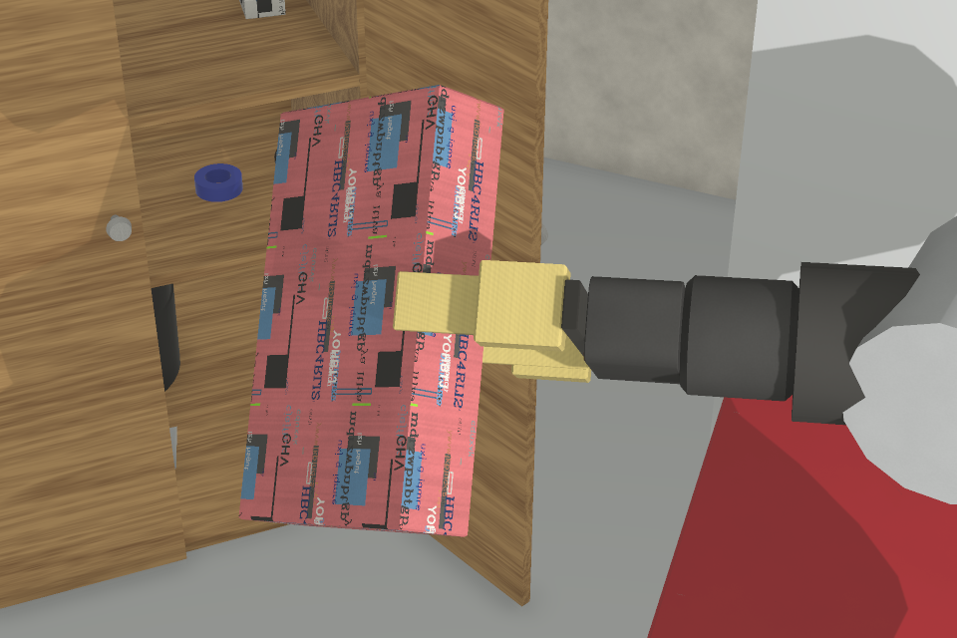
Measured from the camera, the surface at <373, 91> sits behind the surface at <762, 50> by one hundred two centimetres.
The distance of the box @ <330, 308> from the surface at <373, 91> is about one hundred twenty-seven centimetres.
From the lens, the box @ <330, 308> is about seventy-one centimetres away.
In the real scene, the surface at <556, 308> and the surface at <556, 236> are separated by two hundred twenty centimetres, point to point.
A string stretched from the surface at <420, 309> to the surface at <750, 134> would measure thirty-five centimetres.
